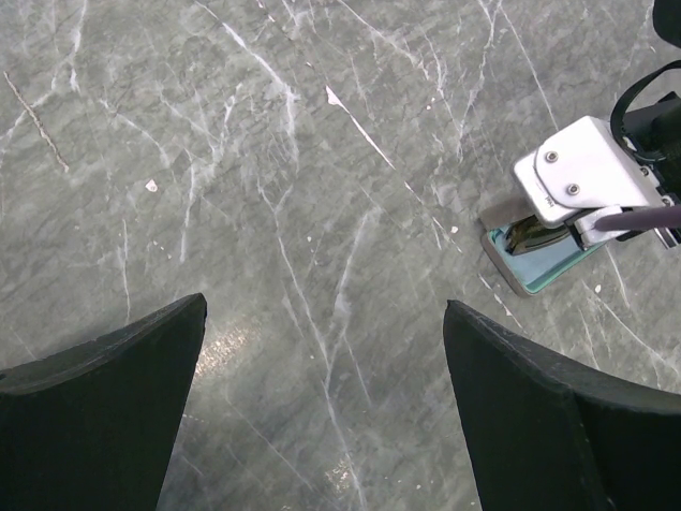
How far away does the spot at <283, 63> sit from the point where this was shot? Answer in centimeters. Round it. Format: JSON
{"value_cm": 39}

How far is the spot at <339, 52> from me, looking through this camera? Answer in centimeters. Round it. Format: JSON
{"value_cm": 40}

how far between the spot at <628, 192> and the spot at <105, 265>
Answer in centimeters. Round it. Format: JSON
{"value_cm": 34}

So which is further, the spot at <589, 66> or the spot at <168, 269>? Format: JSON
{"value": "spot at <589, 66>"}

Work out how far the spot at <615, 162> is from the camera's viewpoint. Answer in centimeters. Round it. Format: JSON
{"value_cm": 20}

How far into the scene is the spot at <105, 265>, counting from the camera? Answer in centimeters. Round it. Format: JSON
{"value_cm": 32}

